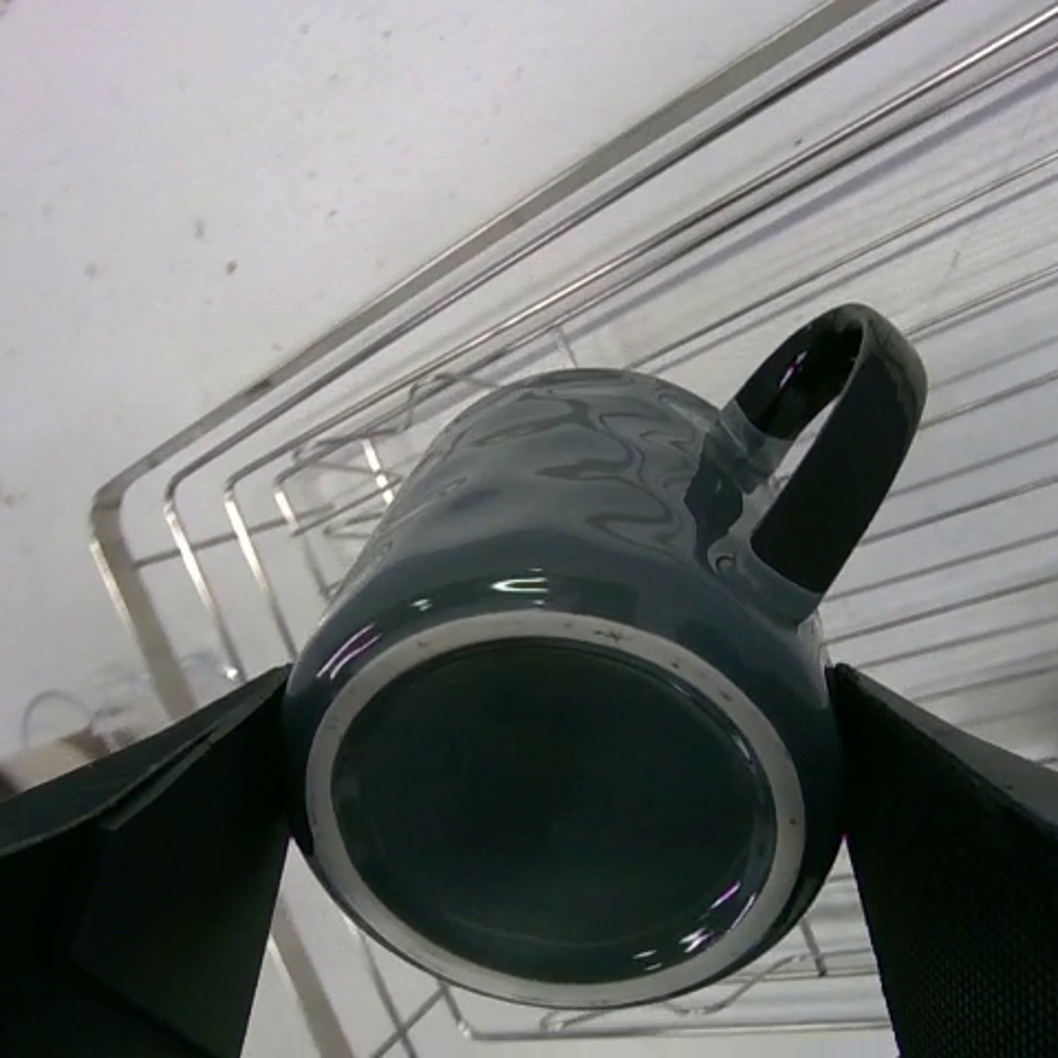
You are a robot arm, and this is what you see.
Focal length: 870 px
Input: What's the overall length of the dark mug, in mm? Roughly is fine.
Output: ~105 mm
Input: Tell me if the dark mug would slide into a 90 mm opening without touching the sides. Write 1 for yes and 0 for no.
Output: 1
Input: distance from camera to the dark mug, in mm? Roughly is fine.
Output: ~113 mm
